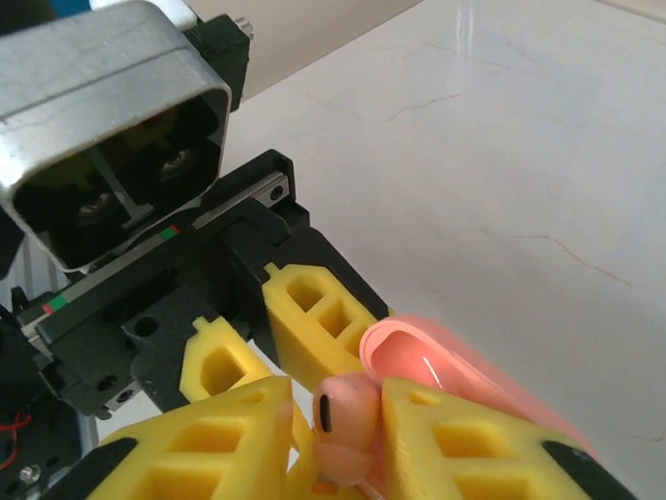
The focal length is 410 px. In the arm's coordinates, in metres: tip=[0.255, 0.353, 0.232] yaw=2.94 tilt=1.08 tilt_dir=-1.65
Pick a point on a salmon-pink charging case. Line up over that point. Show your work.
Salmon-pink charging case: at (412, 348)
Where the gripper would land: (336, 396)
Error right in the picture: about 0.018 m
Error up in the picture: about 0.011 m
Picture right, in the arm's axes = (cos(yaw), sin(yaw)) = (cos(2.94), sin(2.94)) = (-0.980, 0.200)
Picture up, in the arm's axes = (-sin(yaw), cos(yaw)) = (-0.200, -0.980)
Move = error right * picture right + error up * picture up = 0.018 * (-0.980, 0.200) + 0.011 * (-0.200, -0.980) = (-0.020, -0.007) m
New position = tip + move = (0.255, 0.353) + (-0.020, -0.007) = (0.235, 0.346) m
Distance to move = sqrt((-0.020)^2 + (-0.007)^2) = 0.021 m
Lined up to begin with (within 0.02 m)? 0.021 >= 0.02, so no
